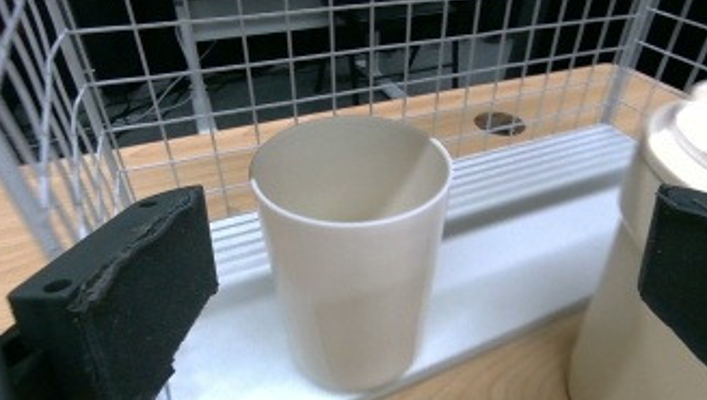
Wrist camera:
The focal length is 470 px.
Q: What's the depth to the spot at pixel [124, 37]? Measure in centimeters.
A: About 162cm from the camera.
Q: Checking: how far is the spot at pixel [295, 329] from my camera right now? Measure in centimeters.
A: Somewhere near 19cm.
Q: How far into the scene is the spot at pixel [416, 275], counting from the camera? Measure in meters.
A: Its depth is about 0.17m.
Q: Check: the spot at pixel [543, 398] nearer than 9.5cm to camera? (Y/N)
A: N
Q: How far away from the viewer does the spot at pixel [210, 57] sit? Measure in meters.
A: Around 1.79m.
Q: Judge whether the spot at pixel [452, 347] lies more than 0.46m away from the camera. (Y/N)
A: N
